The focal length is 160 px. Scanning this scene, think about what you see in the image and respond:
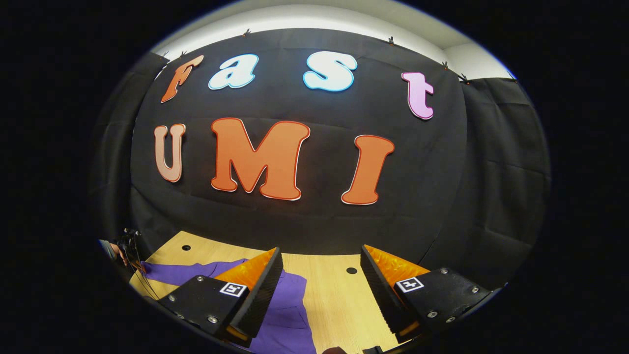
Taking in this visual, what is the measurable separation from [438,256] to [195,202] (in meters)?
1.324

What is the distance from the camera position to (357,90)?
0.456m

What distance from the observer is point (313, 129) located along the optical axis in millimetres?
486

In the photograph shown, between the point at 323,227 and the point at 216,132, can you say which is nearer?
the point at 216,132

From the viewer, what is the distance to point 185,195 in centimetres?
53.7

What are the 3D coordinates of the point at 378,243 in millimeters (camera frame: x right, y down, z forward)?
(312, 350, 700)

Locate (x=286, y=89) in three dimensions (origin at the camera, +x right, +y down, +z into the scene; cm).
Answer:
(-10.0, -35.1, 44.4)

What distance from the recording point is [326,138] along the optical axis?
50.0 cm

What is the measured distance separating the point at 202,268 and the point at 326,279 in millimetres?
548

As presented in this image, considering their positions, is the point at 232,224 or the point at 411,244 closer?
the point at 232,224

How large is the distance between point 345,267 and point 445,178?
705 millimetres

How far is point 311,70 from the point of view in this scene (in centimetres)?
42.8

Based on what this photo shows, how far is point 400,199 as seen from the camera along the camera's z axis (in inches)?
24.10

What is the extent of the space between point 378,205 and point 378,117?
0.391 m

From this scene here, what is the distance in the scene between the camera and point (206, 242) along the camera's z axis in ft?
2.100

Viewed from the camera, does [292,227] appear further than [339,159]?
Yes

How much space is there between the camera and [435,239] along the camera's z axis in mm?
690
